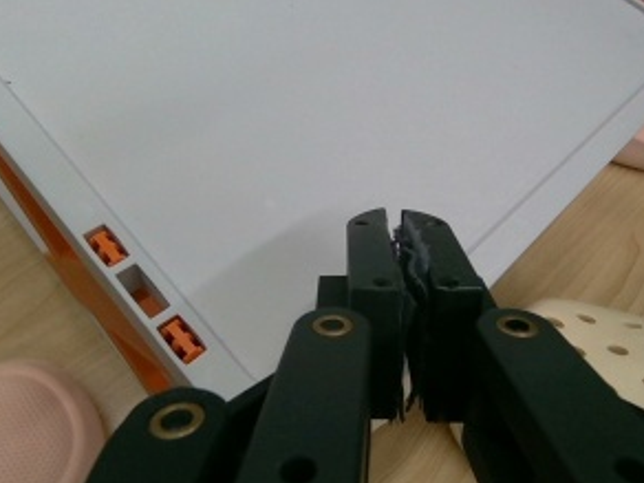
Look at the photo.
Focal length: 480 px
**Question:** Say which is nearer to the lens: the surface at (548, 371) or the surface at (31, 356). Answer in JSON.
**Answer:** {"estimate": "surface at (548, 371)"}

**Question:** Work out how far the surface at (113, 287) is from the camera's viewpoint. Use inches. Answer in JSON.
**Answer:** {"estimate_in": 3.9}

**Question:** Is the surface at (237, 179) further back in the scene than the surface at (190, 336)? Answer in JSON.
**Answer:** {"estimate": true}

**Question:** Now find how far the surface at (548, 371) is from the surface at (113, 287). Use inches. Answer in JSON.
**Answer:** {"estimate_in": 3.2}

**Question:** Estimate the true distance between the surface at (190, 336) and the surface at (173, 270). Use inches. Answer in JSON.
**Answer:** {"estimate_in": 0.6}

